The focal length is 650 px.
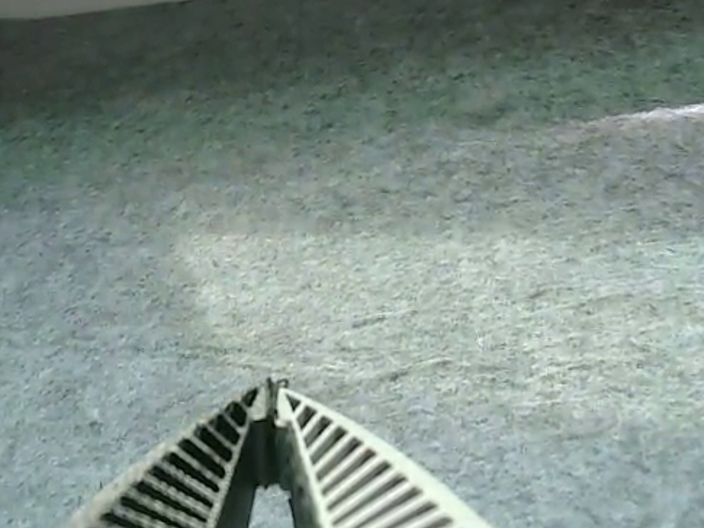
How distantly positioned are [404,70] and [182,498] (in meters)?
0.301

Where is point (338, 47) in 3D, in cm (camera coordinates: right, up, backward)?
(-0.8, 12.5, -38.6)

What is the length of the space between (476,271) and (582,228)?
4.4 cm

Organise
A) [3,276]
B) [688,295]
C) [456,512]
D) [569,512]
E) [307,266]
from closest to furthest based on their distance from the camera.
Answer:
[456,512] → [569,512] → [688,295] → [307,266] → [3,276]

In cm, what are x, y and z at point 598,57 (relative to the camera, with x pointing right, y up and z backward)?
(11.8, 9.9, -33.0)

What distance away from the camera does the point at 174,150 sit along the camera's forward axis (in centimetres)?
35.0

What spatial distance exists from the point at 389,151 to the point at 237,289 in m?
0.100

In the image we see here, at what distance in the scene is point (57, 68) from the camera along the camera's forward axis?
444mm

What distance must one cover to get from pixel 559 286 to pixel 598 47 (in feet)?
0.510

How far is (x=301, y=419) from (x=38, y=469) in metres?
0.157

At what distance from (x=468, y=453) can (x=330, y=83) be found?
22.9 cm

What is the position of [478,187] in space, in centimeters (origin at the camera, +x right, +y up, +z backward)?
(5.3, 3.2, -28.4)

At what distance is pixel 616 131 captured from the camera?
291 mm

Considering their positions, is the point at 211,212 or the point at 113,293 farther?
the point at 211,212

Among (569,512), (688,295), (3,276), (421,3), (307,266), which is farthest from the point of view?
(421,3)

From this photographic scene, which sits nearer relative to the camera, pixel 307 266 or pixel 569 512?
pixel 569 512

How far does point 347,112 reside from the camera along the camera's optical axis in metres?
0.341

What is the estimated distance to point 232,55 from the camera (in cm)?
40.6

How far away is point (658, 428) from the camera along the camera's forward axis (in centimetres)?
19.8

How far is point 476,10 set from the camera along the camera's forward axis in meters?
0.382

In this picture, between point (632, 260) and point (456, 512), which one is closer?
point (456, 512)

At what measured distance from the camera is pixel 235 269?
0.279 meters

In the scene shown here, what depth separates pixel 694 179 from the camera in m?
0.264
